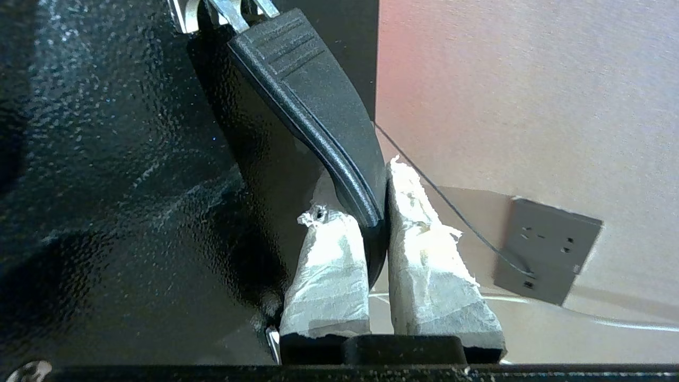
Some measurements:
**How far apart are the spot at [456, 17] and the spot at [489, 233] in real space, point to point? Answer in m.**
around 0.267 m

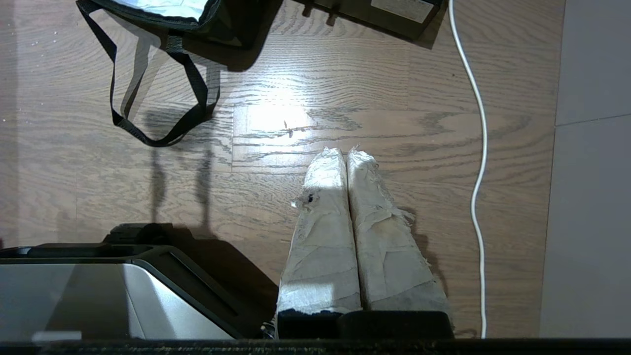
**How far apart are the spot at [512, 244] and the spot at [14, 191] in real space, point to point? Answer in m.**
around 0.974 m

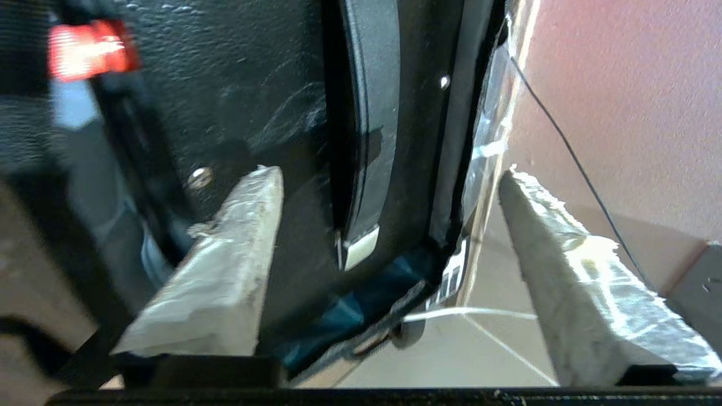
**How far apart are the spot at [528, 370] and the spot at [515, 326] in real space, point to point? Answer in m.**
around 0.095 m

